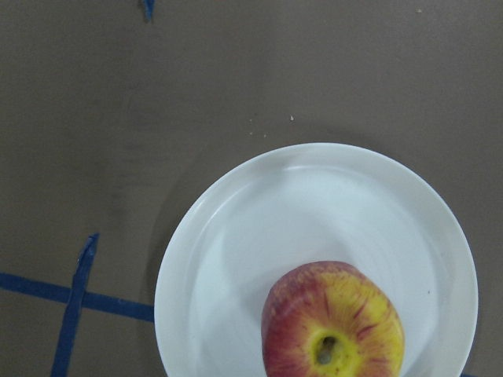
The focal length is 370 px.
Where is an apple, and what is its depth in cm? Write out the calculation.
Location: (331, 323)
Opposite edges: (262, 318), (398, 318)
Size in pixels = 398 − 262 = 136 px
Actual size ≈ 6.9 cm
Distance from the camera = focal length × actual size / size in pixels = 370 × 6.9 / 136 = 18.8 cm
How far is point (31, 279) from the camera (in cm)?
22.0
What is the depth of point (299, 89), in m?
0.22
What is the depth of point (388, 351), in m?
0.17
